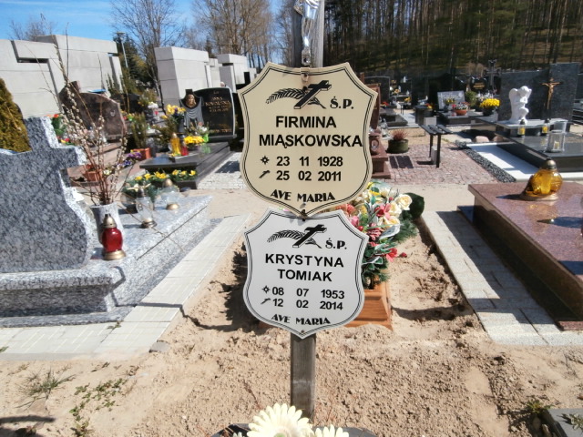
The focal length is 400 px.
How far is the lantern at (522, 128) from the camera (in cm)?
660.2
